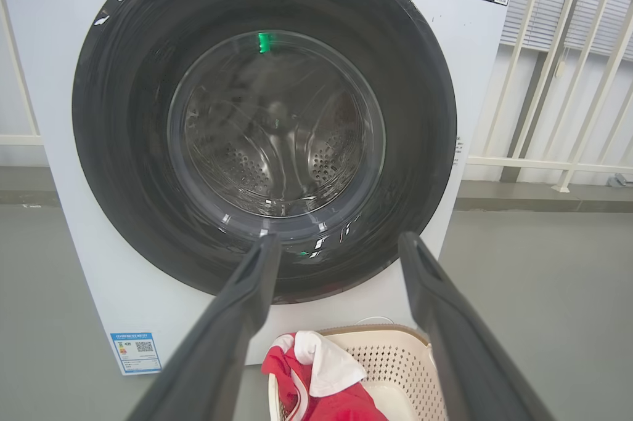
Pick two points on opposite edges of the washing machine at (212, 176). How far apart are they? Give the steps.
Actual size: about 59.8 cm
Opposite edges: (53, 176), (460, 176)
Apparent size = 460 - 53 = 407 px
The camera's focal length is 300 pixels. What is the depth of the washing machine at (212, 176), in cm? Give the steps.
Distance from the camera = focal length * actual size / apparent size = 300 * 59.8 / 407 = 44.1 cm
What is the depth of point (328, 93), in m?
0.433
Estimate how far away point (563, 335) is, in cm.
76.0
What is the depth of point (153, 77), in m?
0.349
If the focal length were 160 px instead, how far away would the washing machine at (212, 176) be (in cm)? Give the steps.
Distance from the camera = focal length * actual size / apparent size = 160 * 59.8 / 407 = 23.5 cm
